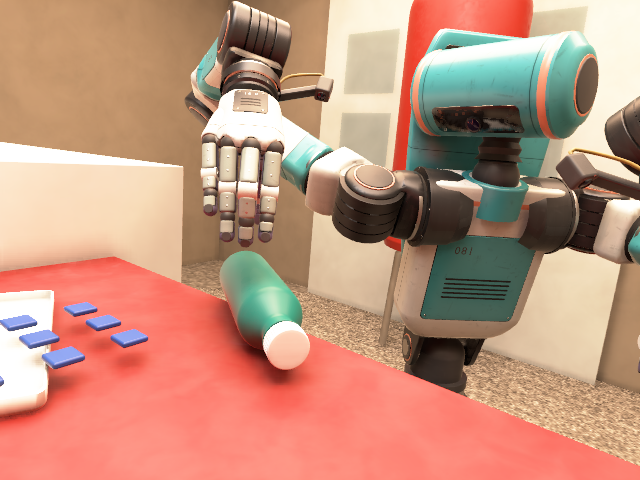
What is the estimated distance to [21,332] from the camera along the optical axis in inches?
15.27

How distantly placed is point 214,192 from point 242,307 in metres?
0.104

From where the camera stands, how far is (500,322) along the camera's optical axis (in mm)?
770

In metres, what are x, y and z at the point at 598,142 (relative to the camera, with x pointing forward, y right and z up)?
(2.106, 1.341, 0.470)

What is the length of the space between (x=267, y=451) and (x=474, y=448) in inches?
5.24

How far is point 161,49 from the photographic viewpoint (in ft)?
10.781

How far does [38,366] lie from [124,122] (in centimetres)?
321.8

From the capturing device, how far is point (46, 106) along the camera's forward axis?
9.049ft

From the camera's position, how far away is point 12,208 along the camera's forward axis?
55.4 cm

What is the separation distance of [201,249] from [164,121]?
1139mm

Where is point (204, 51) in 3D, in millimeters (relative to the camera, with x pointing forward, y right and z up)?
(3578, -945, 1542)

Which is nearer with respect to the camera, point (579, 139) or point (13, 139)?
point (579, 139)

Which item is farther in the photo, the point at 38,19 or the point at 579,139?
the point at 38,19

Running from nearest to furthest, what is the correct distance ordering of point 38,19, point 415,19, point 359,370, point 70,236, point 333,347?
point 359,370 → point 333,347 → point 70,236 → point 415,19 → point 38,19

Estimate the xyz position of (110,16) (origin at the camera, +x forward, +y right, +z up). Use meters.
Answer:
(2.961, -1.418, 1.513)

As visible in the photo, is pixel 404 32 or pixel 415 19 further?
pixel 404 32

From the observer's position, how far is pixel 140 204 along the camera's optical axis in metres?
0.690

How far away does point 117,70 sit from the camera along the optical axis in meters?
3.061

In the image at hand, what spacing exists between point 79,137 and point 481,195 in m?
3.014

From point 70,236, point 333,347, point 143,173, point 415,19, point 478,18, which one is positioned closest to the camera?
point 333,347

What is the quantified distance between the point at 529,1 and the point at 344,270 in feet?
6.242

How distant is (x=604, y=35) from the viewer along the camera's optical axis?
6.721ft

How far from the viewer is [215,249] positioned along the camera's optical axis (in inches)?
159.22
